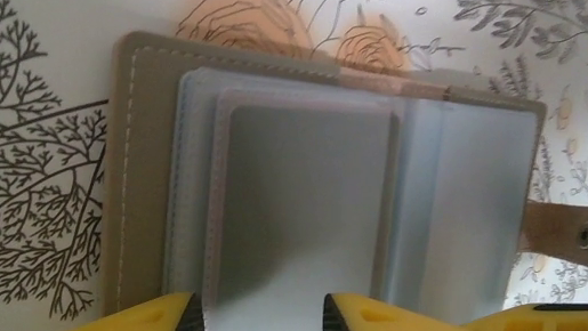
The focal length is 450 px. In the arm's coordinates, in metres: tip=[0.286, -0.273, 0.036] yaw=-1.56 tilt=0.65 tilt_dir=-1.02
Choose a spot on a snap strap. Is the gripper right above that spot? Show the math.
Snap strap: at (570, 234)
Going straight down, the gripper lands at: (234, 291)
Offset right in the picture ≈ 0.138 m
Offset up in the picture ≈ -0.008 m (measured parallel to the ground, though from here the point appears above the landing spot)
Picture right, in the arm's axes = (cos(yaw), sin(yaw)) = (cos(-1.56), sin(-1.56)) = (0.011, -1.000)
Picture up, in the arm's axes = (-sin(yaw), cos(yaw)) = (1.000, 0.011)
Move = offset right * picture right + offset up * picture up = 0.138 * (0.011, -1.000) + (-0.008) * (1.000, 0.011) = (-0.006, -0.138) m
Target = tip + move = (0.286, -0.273) + (-0.006, -0.138) = (0.280, -0.411) m
Distance to move = sqrt((-0.006)^2 + (-0.138)^2) = 0.138 m
Lined up (within 0.02 m)? 0.138 >= 0.02, so no
